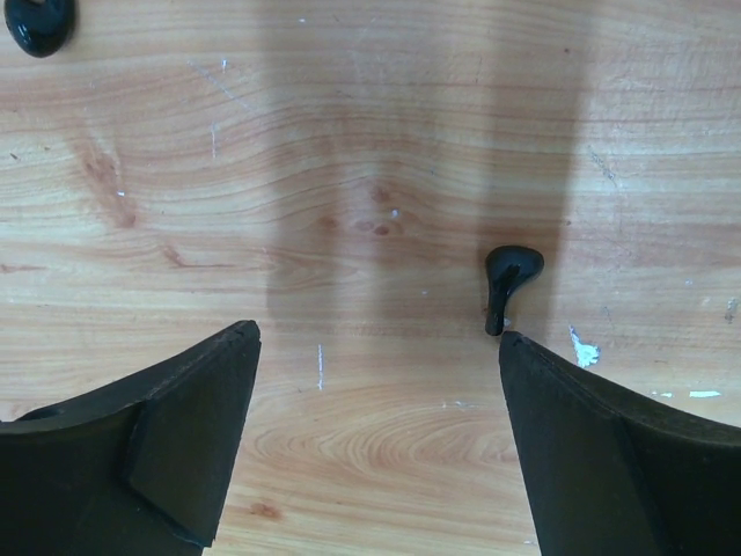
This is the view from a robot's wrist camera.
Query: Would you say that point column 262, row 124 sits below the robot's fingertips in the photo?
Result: no
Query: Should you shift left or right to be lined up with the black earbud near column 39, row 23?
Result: left
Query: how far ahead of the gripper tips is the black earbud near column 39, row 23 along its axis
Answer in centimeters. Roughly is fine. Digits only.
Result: 5
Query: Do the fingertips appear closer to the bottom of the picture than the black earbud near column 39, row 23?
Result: yes
